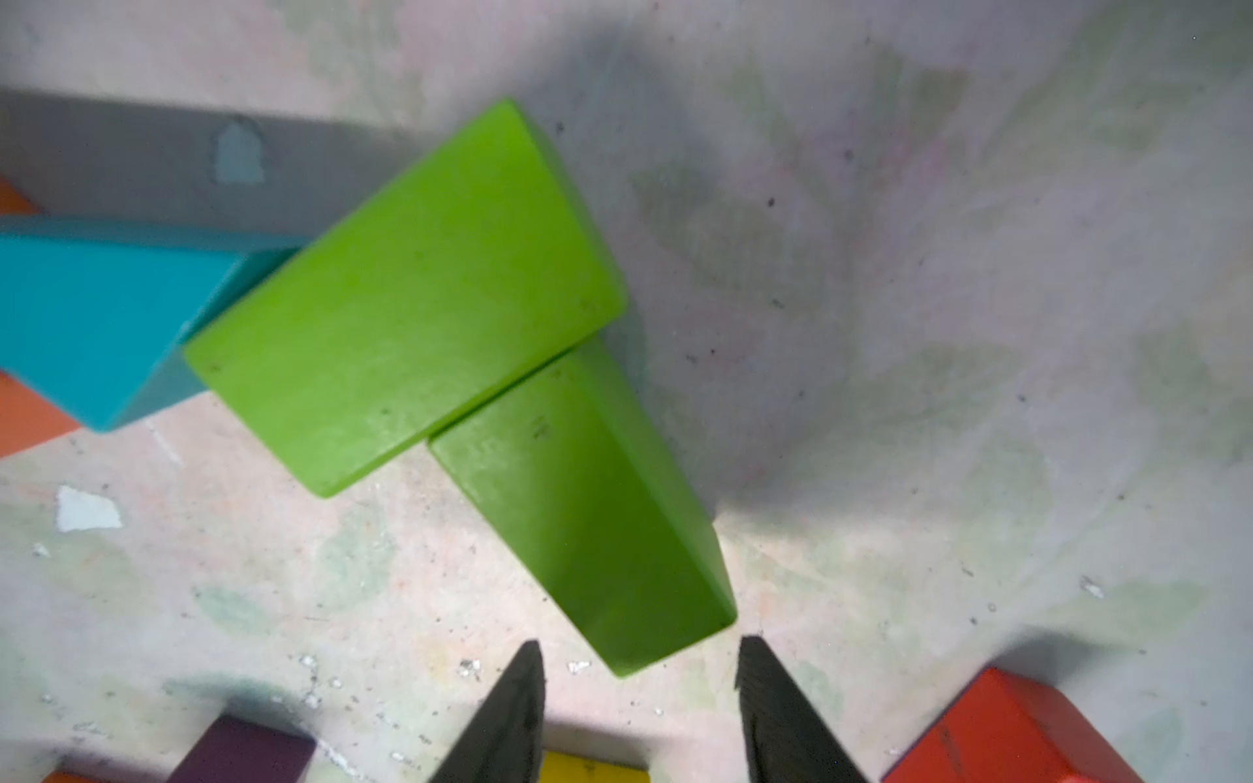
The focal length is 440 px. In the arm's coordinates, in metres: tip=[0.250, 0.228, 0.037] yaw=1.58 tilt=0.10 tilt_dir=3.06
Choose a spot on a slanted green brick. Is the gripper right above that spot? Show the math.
Slanted green brick: at (407, 299)
Spot straight below the gripper: (631, 650)
Error right in the picture ~ -0.032 m
Error up in the picture ~ 0.071 m
Picture right, in the arm's axes = (cos(yaw), sin(yaw)) = (cos(1.58), sin(1.58)) = (-0.009, 1.000)
Picture up, in the arm's axes = (-sin(yaw), cos(yaw)) = (-1.000, -0.009)
Move = error right * picture right + error up * picture up = -0.032 * (-0.009, 1.000) + 0.071 * (-1.000, -0.009) = (-0.071, -0.033) m
Target = tip + move = (0.250, 0.228) + (-0.071, -0.033) = (0.179, 0.195) m
Length of the move = sqrt((-0.071)**2 + (-0.033)**2) = 0.078 m
Lined up (within 0.02 m)? 0.078 >= 0.02, so no
